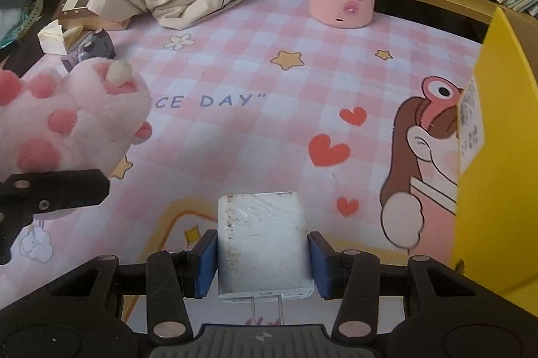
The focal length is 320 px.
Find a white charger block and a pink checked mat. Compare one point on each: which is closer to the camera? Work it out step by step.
White charger block: at (259, 241), depth ≈ 13.2 cm
Pink checked mat: at (272, 60), depth ≈ 32.9 cm
Depths: 13.2 < 32.9
Closer to the camera: white charger block
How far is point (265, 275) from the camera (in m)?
0.12
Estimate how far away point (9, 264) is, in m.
0.21
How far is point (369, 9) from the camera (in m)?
0.34
